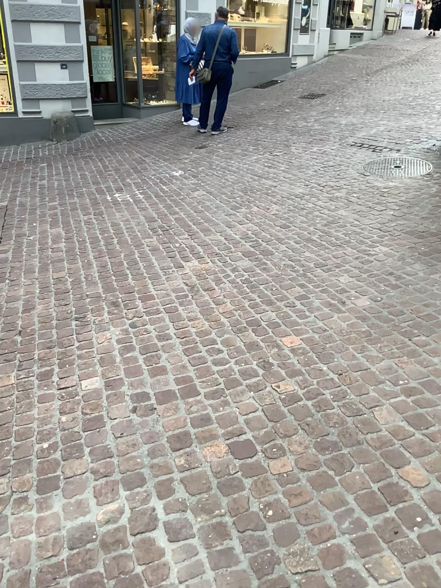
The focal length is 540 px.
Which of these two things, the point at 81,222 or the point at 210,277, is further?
the point at 81,222

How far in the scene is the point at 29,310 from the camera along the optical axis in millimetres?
3381

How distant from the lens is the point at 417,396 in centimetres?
234

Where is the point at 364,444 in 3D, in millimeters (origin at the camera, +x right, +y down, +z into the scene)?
(562, 584, 2082)

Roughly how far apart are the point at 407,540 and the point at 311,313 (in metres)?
1.56

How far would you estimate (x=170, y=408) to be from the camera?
2.37 m

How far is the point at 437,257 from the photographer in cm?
370

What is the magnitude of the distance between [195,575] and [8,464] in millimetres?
931

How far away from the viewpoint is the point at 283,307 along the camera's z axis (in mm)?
3158

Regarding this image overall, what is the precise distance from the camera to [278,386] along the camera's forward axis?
8.09 ft

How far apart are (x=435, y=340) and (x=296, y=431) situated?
3.38 ft

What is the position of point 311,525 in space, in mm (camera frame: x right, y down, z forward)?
(299, 757, 1756)

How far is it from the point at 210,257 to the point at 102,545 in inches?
96.6

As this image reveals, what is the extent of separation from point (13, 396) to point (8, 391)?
0.06m

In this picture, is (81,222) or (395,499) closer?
(395,499)

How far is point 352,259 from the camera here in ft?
12.3

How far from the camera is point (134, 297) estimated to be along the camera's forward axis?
3407mm

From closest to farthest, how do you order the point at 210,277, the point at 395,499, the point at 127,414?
the point at 395,499 → the point at 127,414 → the point at 210,277

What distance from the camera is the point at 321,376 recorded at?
2516 millimetres

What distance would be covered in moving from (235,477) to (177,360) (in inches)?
33.9

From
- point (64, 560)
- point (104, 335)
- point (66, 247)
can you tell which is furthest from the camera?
point (66, 247)

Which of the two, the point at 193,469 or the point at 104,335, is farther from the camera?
the point at 104,335

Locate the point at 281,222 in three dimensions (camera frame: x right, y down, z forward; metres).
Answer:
(0.51, -0.60, 4.49)
